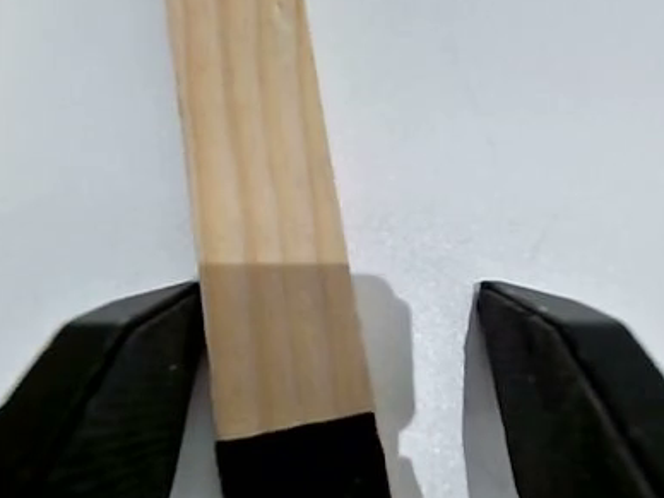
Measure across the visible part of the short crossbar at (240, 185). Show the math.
Real size: about 2.6 cm
Edge pixels: (190, 193), (330, 171)
Size in the image = sqrt((330 - 190)^2 + (193 - 171)^2) = 142 px
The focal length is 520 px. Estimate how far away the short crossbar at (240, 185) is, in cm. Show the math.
Depth = focal length * real size / size in the image = 520 * 2.6 / 142 = 9.5 cm
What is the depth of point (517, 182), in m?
0.111
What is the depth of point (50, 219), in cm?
10.9
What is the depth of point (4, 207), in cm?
11.0
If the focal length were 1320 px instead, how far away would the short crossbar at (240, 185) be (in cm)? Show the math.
Depth = focal length * real size / size in the image = 1320 * 2.6 / 142 = 24.2 cm
